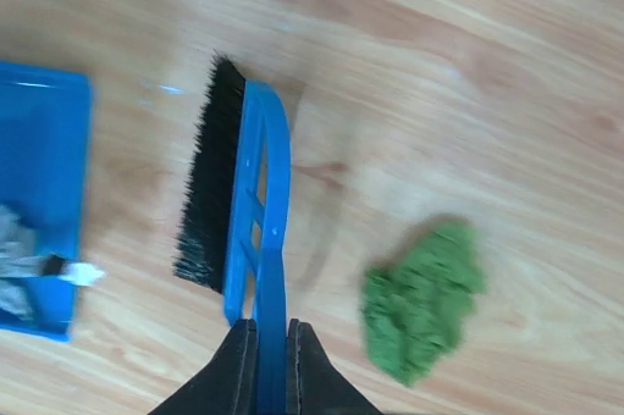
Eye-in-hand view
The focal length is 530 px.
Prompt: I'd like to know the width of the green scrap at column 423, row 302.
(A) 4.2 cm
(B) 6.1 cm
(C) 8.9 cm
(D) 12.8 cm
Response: (B)

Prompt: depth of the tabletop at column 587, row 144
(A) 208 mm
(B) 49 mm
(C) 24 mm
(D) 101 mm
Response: (A)

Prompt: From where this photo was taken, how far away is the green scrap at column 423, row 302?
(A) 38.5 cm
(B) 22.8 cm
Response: (B)

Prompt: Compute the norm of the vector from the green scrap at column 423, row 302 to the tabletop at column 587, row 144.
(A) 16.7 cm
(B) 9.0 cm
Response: (B)

